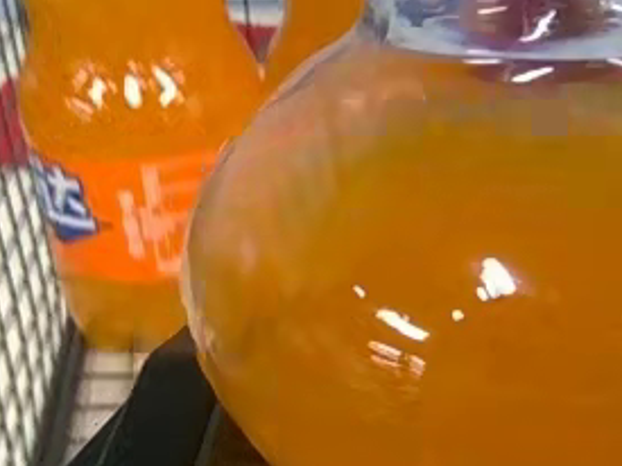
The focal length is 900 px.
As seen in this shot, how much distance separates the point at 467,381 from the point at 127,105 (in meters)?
0.196

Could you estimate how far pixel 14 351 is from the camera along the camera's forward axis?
0.921 ft

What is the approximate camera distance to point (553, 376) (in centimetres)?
5.9

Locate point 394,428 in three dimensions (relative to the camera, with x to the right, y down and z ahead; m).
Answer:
(0.006, 0.014, 0.062)

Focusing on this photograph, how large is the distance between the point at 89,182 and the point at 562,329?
209 mm

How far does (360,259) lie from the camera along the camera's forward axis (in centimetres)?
6.3

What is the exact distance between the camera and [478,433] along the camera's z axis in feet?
0.199

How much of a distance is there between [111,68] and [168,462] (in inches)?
7.36

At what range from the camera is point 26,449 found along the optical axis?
0.250 m

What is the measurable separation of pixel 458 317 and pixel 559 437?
1.1cm

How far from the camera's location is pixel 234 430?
7.5 cm

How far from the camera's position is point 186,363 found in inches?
3.13

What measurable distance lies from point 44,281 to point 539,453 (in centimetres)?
27.2

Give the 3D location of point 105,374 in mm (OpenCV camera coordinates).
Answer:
(-61, 43, 277)

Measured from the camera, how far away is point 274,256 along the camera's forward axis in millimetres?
66

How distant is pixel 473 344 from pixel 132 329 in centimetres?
22.8

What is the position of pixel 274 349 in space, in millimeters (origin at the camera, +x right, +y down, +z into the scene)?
(-2, 8, 65)

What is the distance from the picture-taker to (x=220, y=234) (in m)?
0.070
